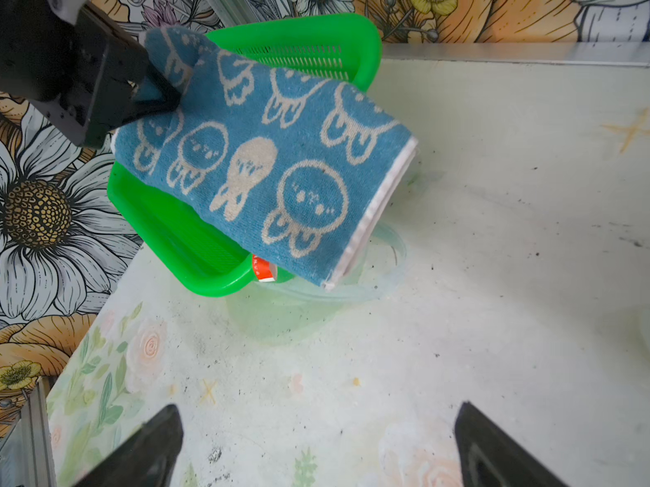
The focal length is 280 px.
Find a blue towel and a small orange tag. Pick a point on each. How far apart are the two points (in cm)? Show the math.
Blue towel: at (285, 157), depth ≈ 21.4 cm
Small orange tag: at (266, 270), depth ≈ 21.5 cm
Difference across the image ≈ 8.4 cm
Depth difference = 21.5 - 21.4 = 0.1 cm
Straight-line distance = sqrt(difference across the image^2 + depth difference^2) = sqrt(8.4^2 + 0.1^2) = 8.4 cm
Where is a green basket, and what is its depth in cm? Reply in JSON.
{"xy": [332, 47], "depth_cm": 27.0}
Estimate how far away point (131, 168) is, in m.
0.267
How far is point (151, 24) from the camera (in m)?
0.433
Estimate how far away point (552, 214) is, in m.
0.205
